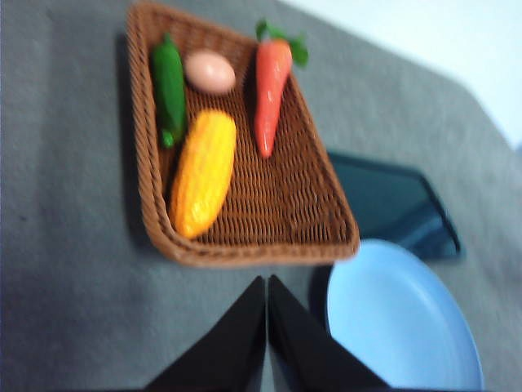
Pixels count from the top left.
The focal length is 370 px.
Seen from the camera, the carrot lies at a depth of 44.3 centimetres.
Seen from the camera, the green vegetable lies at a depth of 37.1 centimetres.
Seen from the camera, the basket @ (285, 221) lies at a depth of 39.9 centimetres.
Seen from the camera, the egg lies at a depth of 42.8 centimetres.
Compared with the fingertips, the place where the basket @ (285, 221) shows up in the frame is higher.
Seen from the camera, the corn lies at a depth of 30.9 centimetres.
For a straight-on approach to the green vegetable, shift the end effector 9.8 centimetres left and 4.5 centimetres up.
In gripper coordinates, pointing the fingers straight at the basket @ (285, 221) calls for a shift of 1.9 centimetres right and 9.4 centimetres down.
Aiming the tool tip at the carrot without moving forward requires 0.5 centimetres right and 3.4 centimetres up.
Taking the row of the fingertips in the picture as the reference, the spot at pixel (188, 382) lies below it.
